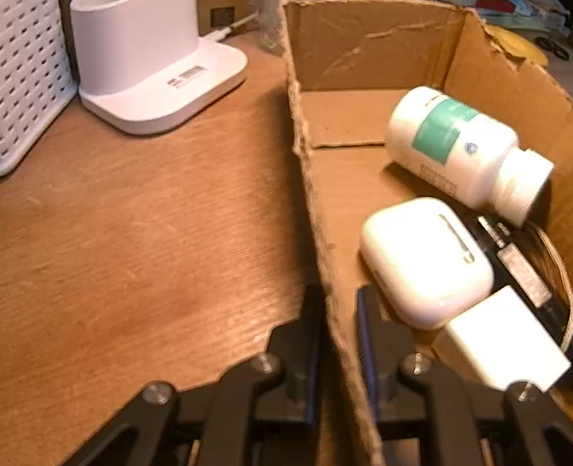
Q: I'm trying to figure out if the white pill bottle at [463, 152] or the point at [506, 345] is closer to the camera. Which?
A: point at [506, 345]
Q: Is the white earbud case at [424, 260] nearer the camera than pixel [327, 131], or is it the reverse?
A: white earbud case at [424, 260]
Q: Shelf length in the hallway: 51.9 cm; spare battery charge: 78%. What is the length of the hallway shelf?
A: 51.9 cm
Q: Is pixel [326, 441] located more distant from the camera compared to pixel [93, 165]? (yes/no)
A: no
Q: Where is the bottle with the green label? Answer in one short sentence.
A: The bottle with the green label is lying inside the cardboard box.
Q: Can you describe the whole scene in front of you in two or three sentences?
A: An open cardboard box sits on a brown wooden surface, with a white bottle, a rounded white case, a white block and some dark items inside. To its left are a white device on a flat base and part of a white perforated container. My dark gripper fingers are at the bottom of the view, on either side of the box's wall.
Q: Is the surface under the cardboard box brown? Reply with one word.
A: Yes
